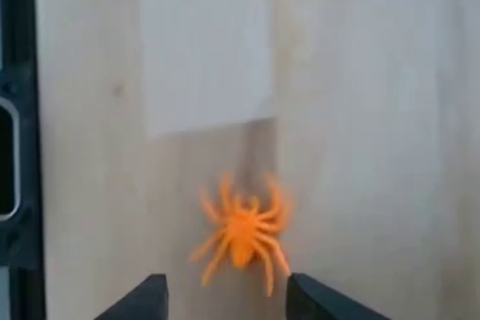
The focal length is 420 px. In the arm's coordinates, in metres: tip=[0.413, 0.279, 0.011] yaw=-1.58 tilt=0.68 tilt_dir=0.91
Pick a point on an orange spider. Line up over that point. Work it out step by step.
Orange spider: pixel (251, 227)
Going straight down, the gripper lands at: (254, 287)
Error right in the picture ≈ 0.000 m
Error up in the picture ≈ 0.017 m
Picture right, in the arm's axes = (cos(yaw), sin(yaw)) = (cos(-1.58), sin(-1.58)) = (-0.009, -1.000)
Picture up, in the arm's axes = (-sin(yaw), cos(yaw)) = (1.000, -0.009)
Move = error right × picture right + error up × picture up = 0.000 × (-0.009, -1.000) + 0.017 × (1.000, -0.009) = (0.017, 0.000) m
Target = tip + move = (0.413, 0.279) + (0.017, 0.000) = (0.430, 0.279) m
Distance to move = √(0.017² + 0.000²) = 0.017 m
Lined up before the move (within 0.02 m)? 0.017 < 0.02, so yes
